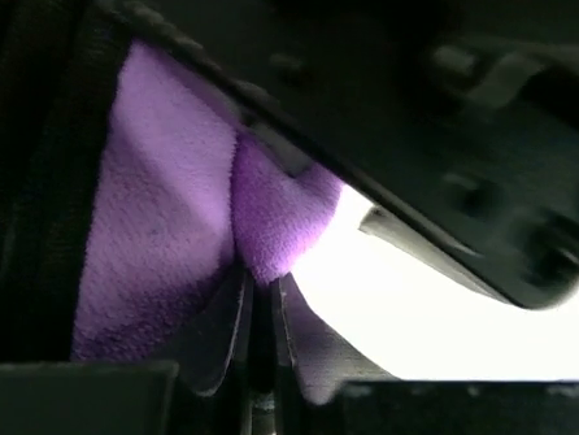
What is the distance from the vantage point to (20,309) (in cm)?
10.3

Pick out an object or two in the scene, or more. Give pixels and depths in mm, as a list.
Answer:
- purple towel (166, 223): 123 mm

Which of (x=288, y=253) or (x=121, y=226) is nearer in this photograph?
(x=121, y=226)

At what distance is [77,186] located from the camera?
10.5 centimetres

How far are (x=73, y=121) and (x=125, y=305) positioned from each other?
4.4 centimetres

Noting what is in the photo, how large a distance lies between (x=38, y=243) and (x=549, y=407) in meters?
0.098

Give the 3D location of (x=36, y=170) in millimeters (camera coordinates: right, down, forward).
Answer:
(-51, -10, 101)

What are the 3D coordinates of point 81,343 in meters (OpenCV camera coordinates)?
(-0.047, 0.028, 0.112)

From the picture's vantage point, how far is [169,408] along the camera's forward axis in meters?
0.032

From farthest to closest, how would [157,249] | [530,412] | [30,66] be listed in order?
[157,249] > [30,66] > [530,412]

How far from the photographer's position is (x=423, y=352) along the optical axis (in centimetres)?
28.4

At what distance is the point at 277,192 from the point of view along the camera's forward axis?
0.136 m

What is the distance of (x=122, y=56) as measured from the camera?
105 mm

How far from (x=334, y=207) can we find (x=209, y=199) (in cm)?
3.5

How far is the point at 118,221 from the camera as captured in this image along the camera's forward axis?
0.114m

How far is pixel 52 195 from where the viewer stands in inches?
4.05

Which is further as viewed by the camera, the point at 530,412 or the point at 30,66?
the point at 30,66
